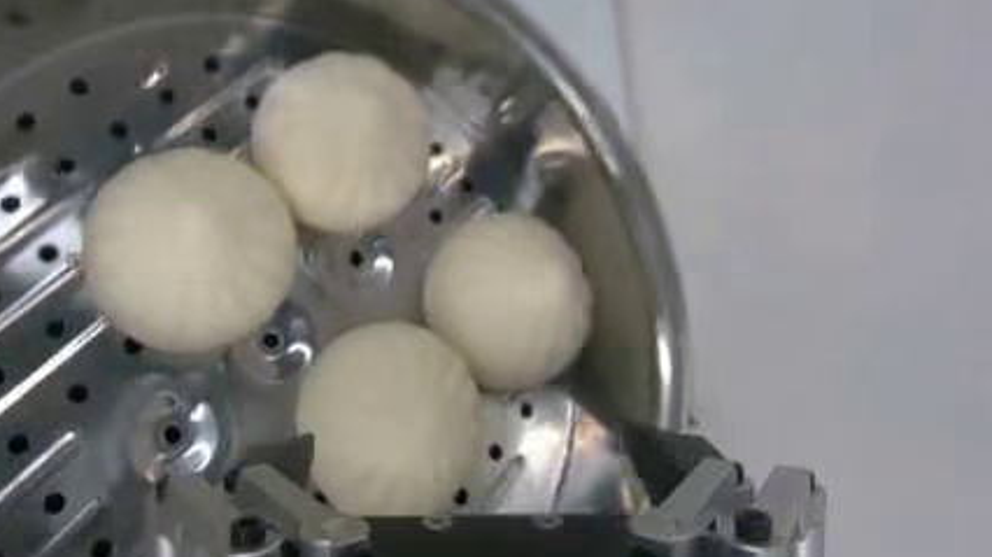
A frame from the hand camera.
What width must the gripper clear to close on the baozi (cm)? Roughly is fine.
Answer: 7 cm.
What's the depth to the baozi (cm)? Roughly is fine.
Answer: 26 cm.
